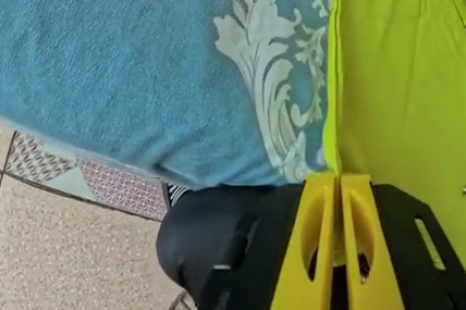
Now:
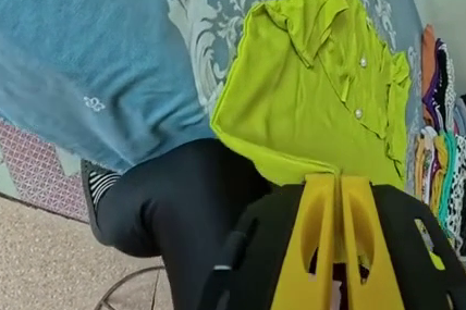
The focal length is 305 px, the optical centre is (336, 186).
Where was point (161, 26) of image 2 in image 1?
[207, 63]
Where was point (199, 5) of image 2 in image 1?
[266, 20]
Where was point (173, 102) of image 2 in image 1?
[232, 168]
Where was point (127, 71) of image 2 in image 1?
[161, 138]
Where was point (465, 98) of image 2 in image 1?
out of view
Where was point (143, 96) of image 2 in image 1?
[192, 161]
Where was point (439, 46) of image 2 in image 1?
out of view
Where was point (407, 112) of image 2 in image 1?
out of view
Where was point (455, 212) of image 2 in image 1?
out of view
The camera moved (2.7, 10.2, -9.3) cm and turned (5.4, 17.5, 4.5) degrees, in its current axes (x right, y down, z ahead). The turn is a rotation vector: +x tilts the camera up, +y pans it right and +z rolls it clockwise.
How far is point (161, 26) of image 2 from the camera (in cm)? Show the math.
Same point in image 1: (207, 63)
Lens distortion: too large to triangulate
Estimated depth ≈ 25.0 cm
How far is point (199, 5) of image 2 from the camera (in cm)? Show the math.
Same point in image 1: (266, 20)
Lens distortion: too large to triangulate
Estimated depth ≈ 29.6 cm
